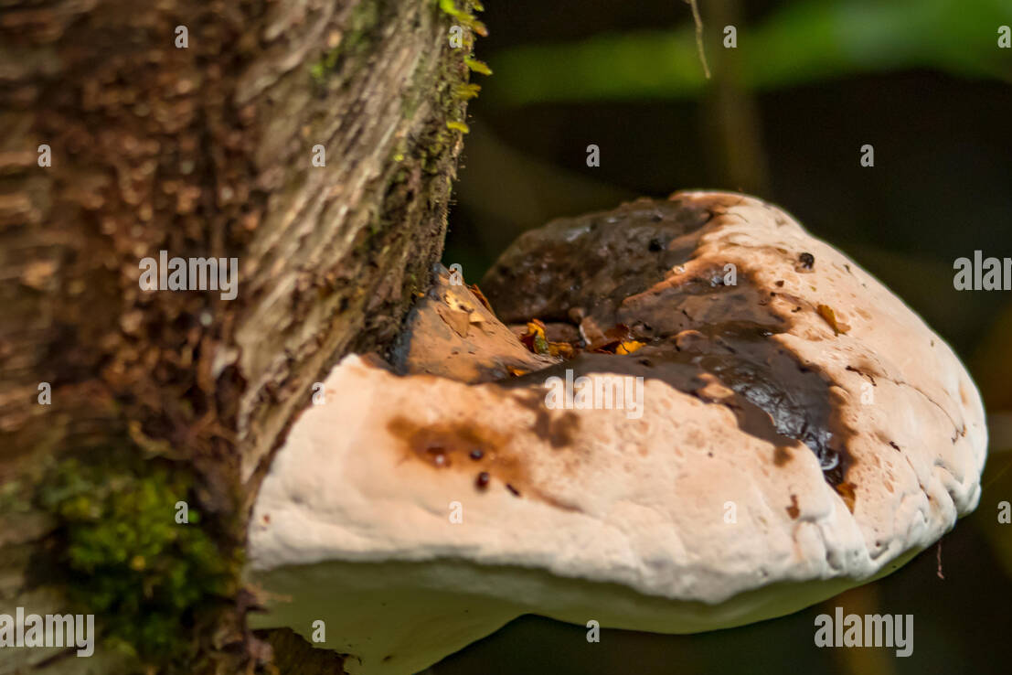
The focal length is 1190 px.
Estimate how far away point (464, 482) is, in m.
0.277
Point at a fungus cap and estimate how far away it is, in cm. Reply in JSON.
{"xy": [623, 447], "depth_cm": 29.0}
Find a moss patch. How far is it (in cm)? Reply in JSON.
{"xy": [135, 552], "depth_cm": 27.8}
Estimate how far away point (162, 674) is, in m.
0.303
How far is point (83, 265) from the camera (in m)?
0.267
